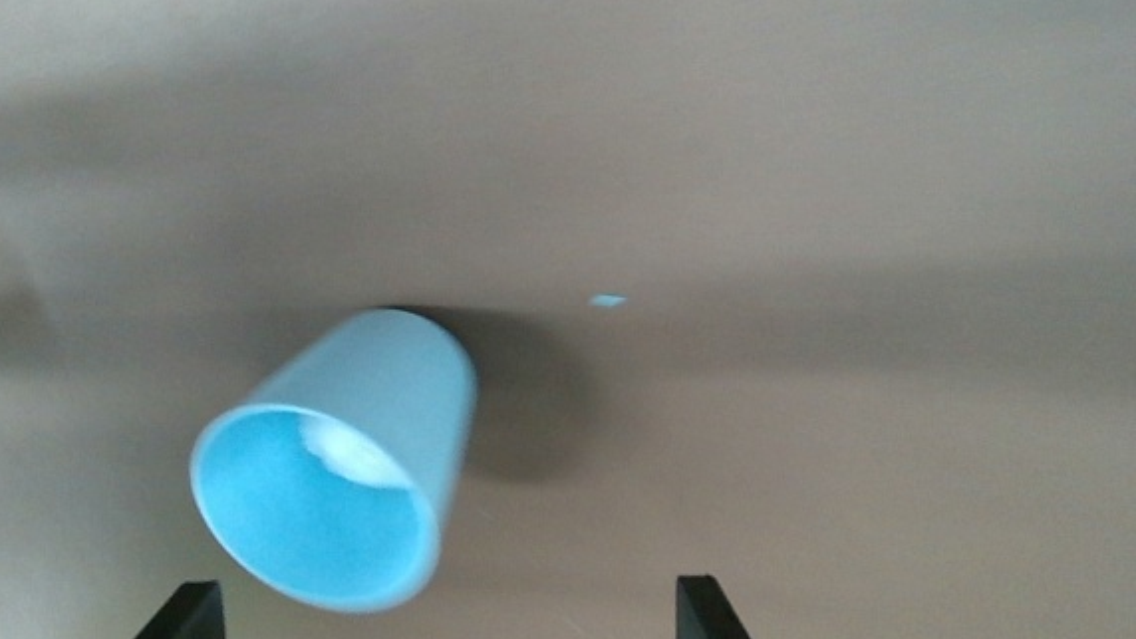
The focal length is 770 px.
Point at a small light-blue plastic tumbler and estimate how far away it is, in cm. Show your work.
Pixel: (326, 475)
Edge pixels: (292, 595), (363, 314)
Size in the image = sqrt((363 - 292)**2 + (595 - 314)**2) = 290 px
Real size ~ 9.5 cm
Depth = focal length * real size / size in the image = 770 * 9.5 / 290 = 25.2 cm
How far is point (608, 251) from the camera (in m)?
0.253
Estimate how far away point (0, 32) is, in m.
0.274
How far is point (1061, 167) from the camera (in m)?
0.212
